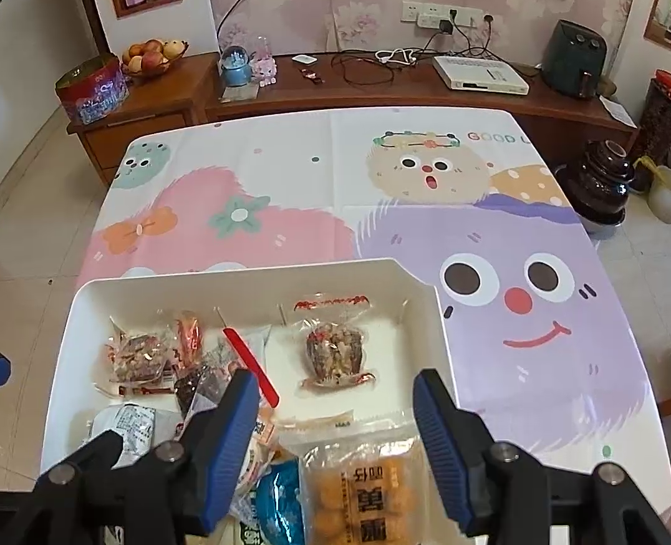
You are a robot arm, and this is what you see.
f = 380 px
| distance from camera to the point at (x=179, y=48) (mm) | 1092 |
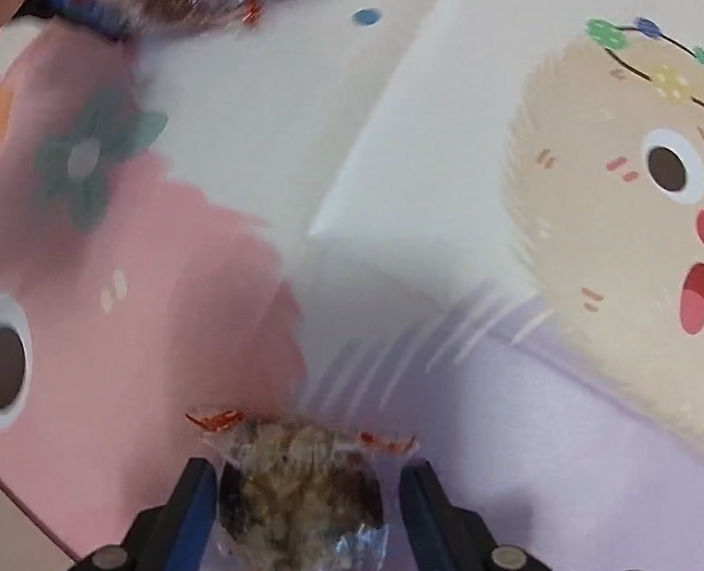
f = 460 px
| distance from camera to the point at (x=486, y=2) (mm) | 159 |
